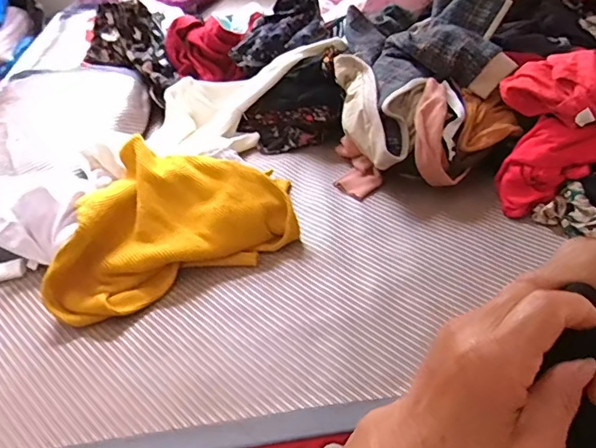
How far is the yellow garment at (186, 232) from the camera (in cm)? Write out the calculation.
Opposite edges: (40, 287), (291, 186)
Physical span: about 47.4 cm
Apparent span = sqrt((291 - 40)^2 + (287 - 186)^2) = 271 px
Focal length: about 490 px
Distance = focal length * physical span / apparent span = 490 * 47.4 / 271 = 85.7 cm
